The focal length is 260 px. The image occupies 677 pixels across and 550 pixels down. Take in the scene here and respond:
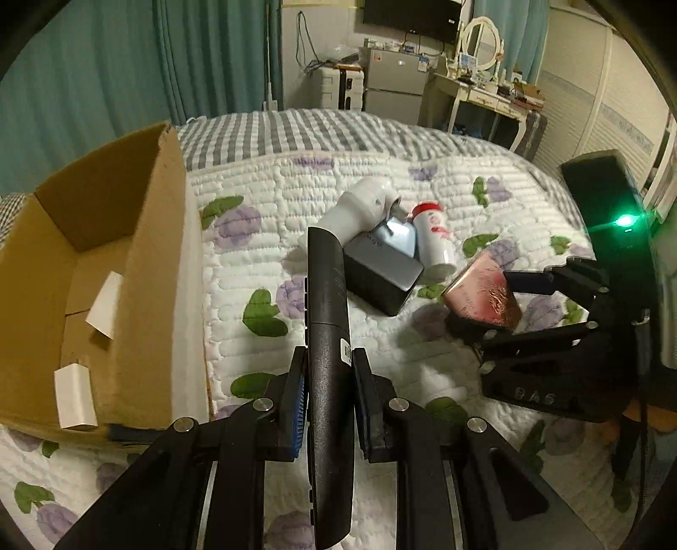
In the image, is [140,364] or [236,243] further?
[236,243]

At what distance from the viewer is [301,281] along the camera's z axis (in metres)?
0.233

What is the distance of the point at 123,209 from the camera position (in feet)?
0.605

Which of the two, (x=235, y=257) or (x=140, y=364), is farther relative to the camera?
(x=235, y=257)

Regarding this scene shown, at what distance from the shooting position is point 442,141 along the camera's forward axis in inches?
15.26

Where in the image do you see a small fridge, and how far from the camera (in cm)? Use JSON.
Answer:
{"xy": [393, 80], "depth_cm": 119.3}

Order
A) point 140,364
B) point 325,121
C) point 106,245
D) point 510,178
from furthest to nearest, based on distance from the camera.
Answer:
point 325,121, point 510,178, point 106,245, point 140,364

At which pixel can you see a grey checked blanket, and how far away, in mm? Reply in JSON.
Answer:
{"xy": [295, 131], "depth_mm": 320}

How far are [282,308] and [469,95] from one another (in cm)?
187.0

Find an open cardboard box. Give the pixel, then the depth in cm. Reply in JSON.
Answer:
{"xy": [140, 270], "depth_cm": 9.6}

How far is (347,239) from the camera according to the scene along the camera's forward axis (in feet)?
0.708

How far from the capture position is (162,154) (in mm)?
128

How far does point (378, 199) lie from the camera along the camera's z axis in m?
0.216

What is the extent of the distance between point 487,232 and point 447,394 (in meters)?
0.202

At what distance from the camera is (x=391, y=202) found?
8.83 inches

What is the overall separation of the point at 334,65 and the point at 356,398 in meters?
1.720

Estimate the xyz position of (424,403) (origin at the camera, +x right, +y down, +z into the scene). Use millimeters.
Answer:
(75, 88, 178)

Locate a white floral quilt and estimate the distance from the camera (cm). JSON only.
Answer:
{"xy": [423, 360], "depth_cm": 19.8}

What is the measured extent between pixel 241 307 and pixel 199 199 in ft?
0.448

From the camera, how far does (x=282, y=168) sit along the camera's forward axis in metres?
0.259

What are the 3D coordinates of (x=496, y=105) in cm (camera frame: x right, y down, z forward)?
(118.2, -129.2, 118.6)
